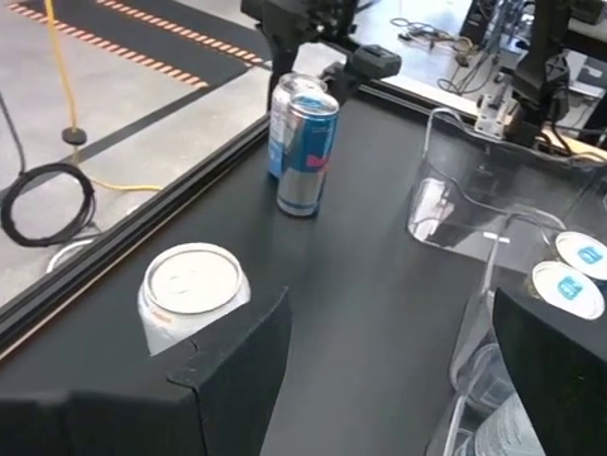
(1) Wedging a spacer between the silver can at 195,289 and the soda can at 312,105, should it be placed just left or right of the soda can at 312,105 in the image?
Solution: left
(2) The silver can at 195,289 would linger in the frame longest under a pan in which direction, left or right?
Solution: left
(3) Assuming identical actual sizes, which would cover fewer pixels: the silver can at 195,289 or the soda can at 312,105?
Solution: the soda can
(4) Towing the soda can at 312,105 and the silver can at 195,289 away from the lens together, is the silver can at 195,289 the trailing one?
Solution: yes
